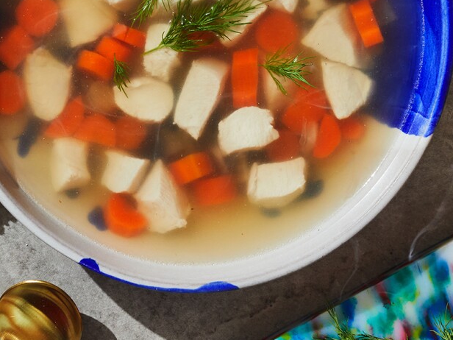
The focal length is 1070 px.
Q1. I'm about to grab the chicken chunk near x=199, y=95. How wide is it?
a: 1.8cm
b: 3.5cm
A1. a

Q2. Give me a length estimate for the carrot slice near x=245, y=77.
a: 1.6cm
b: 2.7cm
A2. b

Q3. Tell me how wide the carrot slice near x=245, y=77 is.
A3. 1.2cm.

